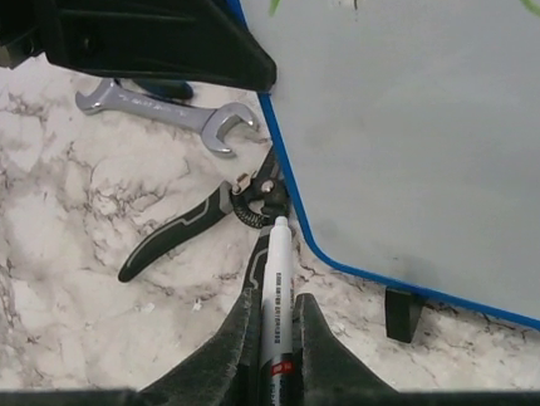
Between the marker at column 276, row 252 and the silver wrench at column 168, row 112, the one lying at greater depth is the silver wrench.
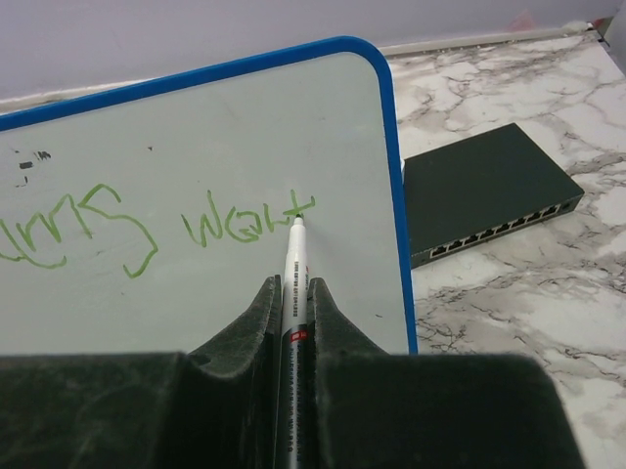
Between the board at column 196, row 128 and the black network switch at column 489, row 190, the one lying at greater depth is the black network switch.
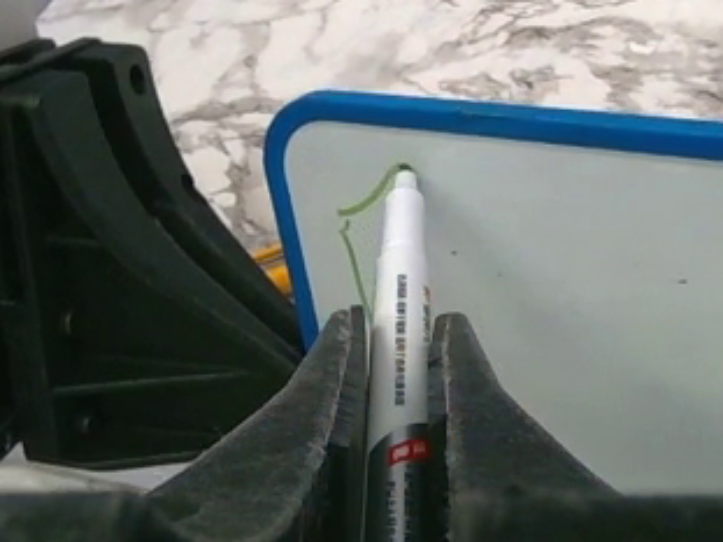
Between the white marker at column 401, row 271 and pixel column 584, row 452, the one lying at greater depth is pixel column 584, row 452.
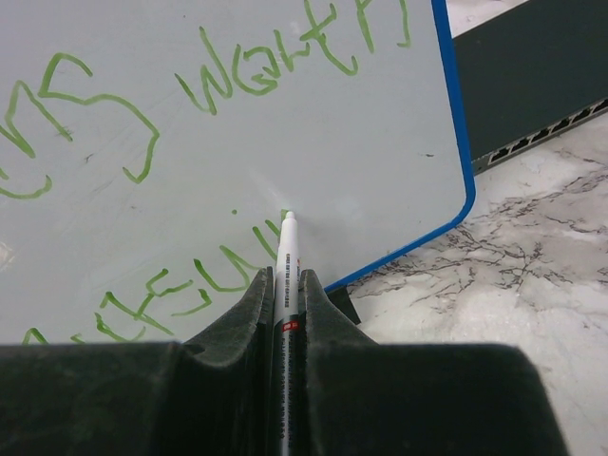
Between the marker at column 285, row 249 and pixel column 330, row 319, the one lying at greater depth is the marker at column 285, row 249.
